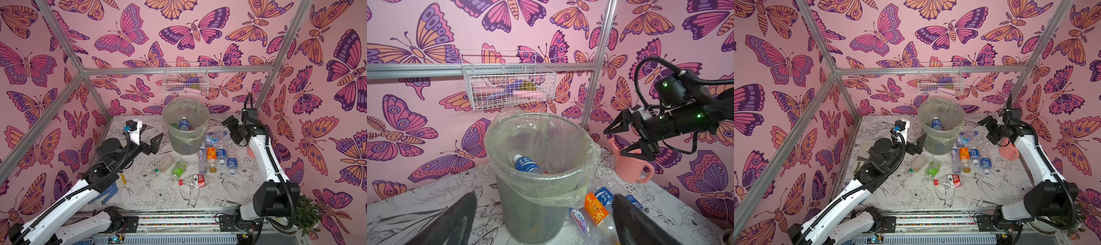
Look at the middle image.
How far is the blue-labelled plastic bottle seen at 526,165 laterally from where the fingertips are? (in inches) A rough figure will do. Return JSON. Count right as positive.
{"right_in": -2}

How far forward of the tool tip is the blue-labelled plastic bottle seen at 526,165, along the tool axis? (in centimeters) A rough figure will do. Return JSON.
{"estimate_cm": 25}

